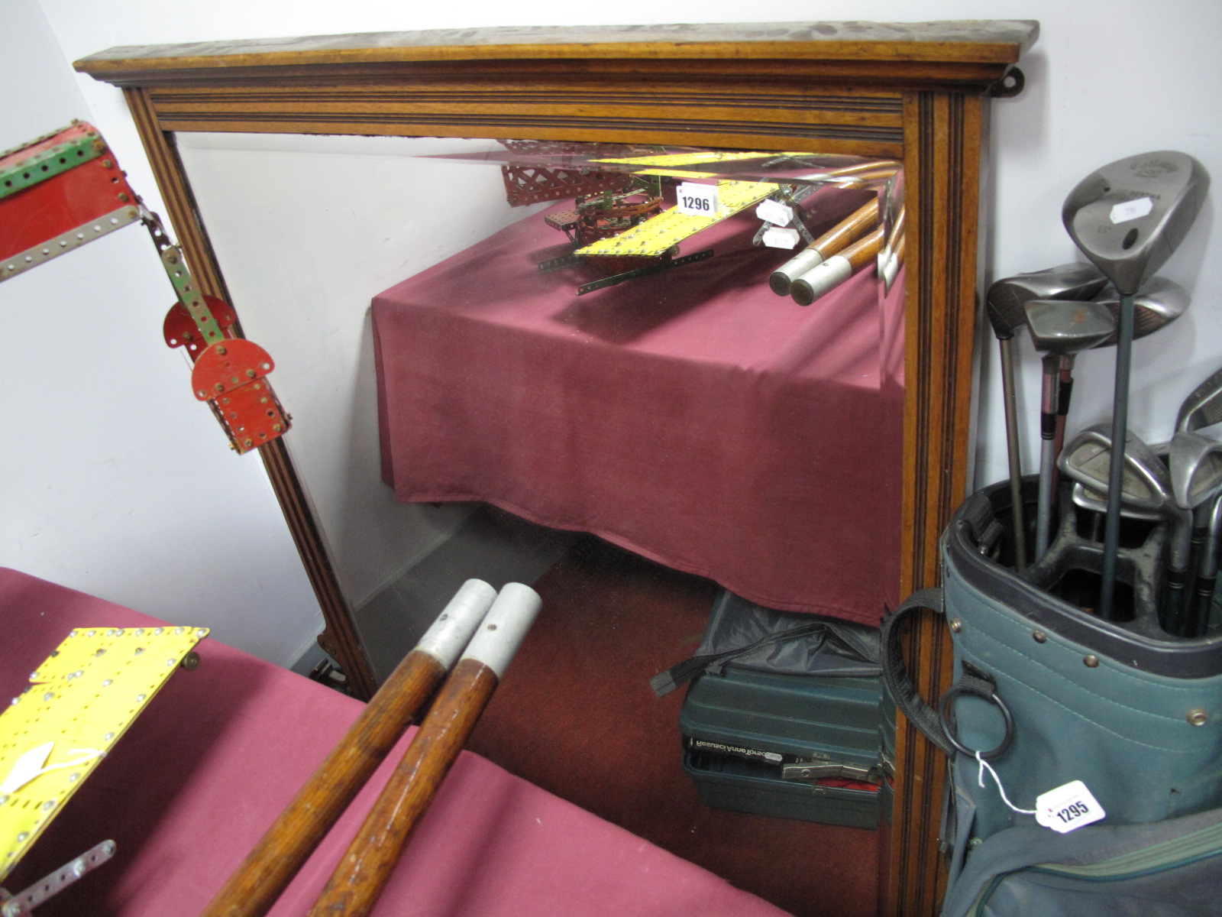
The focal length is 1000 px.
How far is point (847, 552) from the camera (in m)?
1.11
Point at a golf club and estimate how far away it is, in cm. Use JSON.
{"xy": [1130, 254], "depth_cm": 71.6}
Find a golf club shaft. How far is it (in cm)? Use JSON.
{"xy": [1116, 455], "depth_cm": 77.1}
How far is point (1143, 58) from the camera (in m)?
0.73
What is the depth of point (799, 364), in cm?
100.4
